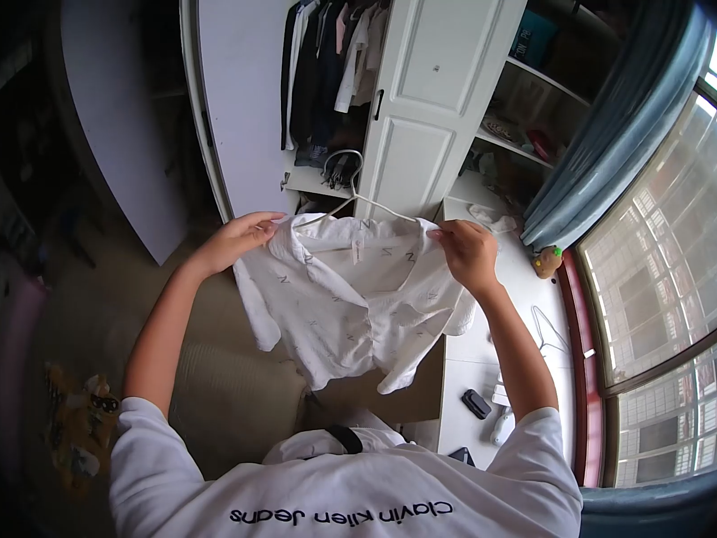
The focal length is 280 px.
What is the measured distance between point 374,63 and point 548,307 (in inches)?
49.58

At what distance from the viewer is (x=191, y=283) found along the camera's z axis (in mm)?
306

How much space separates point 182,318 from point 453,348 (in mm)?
779

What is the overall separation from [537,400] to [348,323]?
41.1 centimetres

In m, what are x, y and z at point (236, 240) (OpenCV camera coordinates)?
(-0.155, -0.035, 0.325)

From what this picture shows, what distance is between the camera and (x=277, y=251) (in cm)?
38.6

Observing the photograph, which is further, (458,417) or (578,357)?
(578,357)

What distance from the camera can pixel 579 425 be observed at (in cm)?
65.2

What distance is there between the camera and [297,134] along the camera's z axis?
1106mm

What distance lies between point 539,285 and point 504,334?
94.7 centimetres

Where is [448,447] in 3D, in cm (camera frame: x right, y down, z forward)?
(26.4, 53.7, 66.5)

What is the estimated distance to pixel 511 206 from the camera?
49.96 inches

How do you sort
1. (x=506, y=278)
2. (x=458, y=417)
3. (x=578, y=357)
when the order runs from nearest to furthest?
(x=458, y=417) → (x=578, y=357) → (x=506, y=278)

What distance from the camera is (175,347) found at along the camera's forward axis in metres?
0.295

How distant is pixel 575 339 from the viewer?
85.2cm

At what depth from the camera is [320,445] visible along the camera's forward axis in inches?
16.19

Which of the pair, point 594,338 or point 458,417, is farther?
point 594,338

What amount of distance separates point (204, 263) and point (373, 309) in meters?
0.317

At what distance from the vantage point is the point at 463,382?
771 mm

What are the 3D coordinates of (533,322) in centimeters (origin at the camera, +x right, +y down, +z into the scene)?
(71.7, 22.4, 95.2)

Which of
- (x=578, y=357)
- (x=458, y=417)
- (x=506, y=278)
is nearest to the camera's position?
(x=458, y=417)

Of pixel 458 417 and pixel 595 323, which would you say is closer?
pixel 458 417

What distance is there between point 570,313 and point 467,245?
1003 mm
